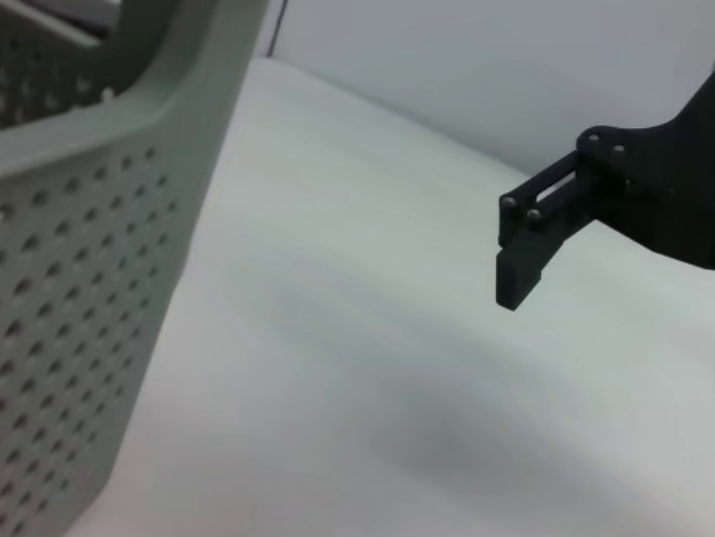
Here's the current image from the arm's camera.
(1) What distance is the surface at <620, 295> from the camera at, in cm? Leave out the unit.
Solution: 62.5
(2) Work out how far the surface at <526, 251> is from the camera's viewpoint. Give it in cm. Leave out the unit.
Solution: 36.2
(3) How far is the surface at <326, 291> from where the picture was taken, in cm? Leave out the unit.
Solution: 49.5
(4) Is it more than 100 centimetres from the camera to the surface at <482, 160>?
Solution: Nope.
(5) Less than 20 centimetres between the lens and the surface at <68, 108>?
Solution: Nope.
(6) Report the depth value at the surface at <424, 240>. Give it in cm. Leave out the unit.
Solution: 59.7
